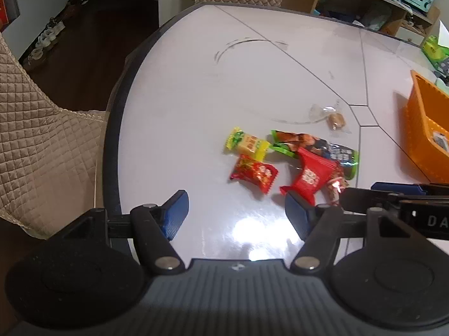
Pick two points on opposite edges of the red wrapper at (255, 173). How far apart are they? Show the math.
Actual span ~ 4.3 cm
Opposite edges: (235, 165), (273, 181)
Span in the image = sqrt((273 - 235)**2 + (181 - 165)**2) = 41 px
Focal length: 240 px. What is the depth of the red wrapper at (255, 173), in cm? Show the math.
Depth = focal length * actual span / span in the image = 240 * 4.3 / 41 = 25.2 cm
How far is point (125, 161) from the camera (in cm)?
24.6
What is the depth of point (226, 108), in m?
0.31
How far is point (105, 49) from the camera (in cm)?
148.3
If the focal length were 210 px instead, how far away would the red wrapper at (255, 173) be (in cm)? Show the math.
Depth = focal length * actual span / span in the image = 210 * 4.3 / 41 = 22.0 cm
